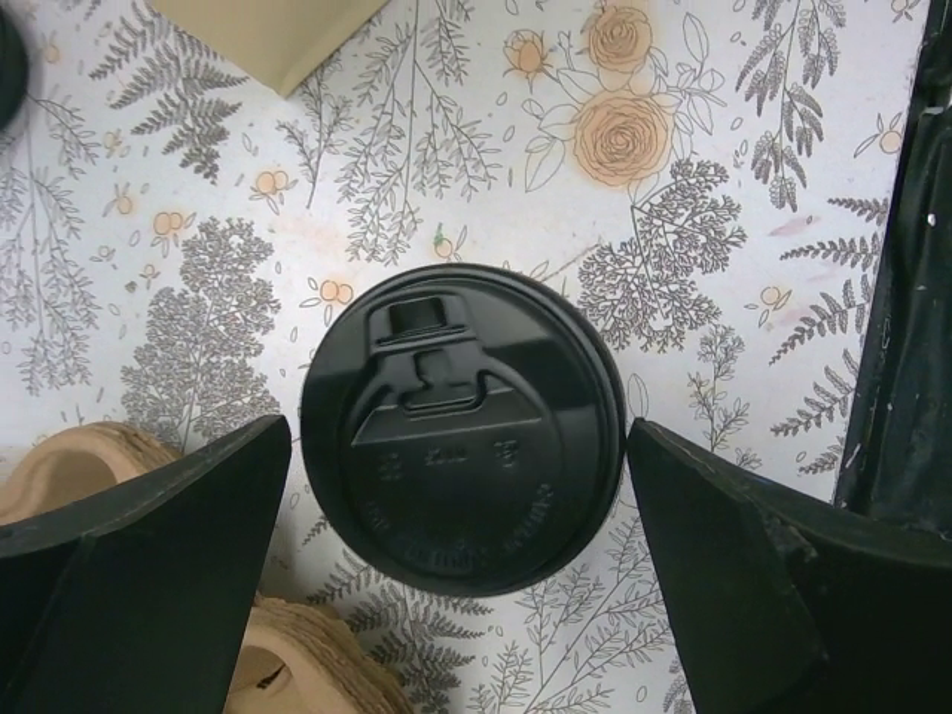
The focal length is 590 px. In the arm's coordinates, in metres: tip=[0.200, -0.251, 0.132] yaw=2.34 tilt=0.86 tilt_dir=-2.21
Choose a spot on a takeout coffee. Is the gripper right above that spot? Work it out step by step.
Takeout coffee: at (461, 426)
Where the gripper would land: (458, 432)
Gap right in the picture ≈ 0.001 m
Gap up in the picture ≈ 0.002 m
Picture right, in the arm's axes = (cos(yaw), sin(yaw)) = (cos(2.34), sin(2.34)) = (-0.696, 0.718)
Picture up, in the arm's axes = (-sin(yaw), cos(yaw)) = (-0.718, -0.696)
Move = gap right × picture right + gap up × picture up = 0.001 × (-0.696, 0.718) + 0.002 × (-0.718, -0.696) = (-0.002, -0.001) m
Goal = tip + move = (0.200, -0.251) + (-0.002, -0.001) = (0.198, -0.252) m
Distance to move = √((-0.002)² + (-0.001)²) = 0.002 m
Lined up (within 0.02 m)? 0.002 < 0.02, so yes
